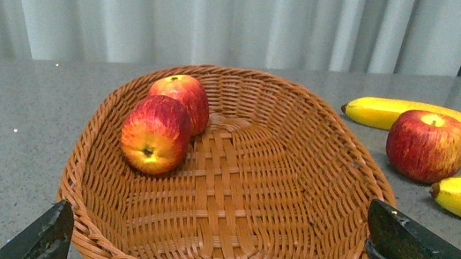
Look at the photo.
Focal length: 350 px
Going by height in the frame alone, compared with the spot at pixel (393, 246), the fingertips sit higher.
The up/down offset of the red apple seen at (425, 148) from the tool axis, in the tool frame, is 10.8 centimeters down.
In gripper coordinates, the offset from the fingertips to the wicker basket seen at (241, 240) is 3.5 centimeters to the right, 13.3 centimeters down and 11.0 centimeters forward.
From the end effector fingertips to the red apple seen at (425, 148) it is 31.6 centimeters.
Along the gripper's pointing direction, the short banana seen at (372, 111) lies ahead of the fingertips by 31.6 centimeters.
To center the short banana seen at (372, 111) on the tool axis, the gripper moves 23.0 centimeters to the right and 12.8 centimeters down.
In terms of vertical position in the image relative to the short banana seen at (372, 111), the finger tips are further down.
